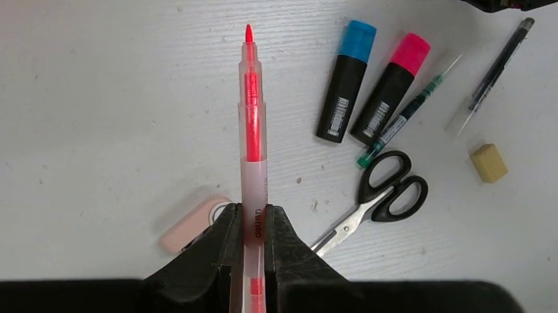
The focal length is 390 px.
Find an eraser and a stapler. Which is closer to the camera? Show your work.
Eraser: pixel (488, 164), depth ≈ 36.7 cm
Stapler: pixel (193, 225), depth ≈ 30.1 cm
Depths: 30.1 < 36.7
Answer: stapler
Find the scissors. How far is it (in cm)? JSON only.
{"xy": [378, 199], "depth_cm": 35.2}
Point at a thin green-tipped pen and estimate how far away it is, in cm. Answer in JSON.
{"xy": [402, 118], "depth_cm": 34.6}
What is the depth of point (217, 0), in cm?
31.5
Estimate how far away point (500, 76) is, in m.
0.373
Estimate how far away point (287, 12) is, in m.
0.327
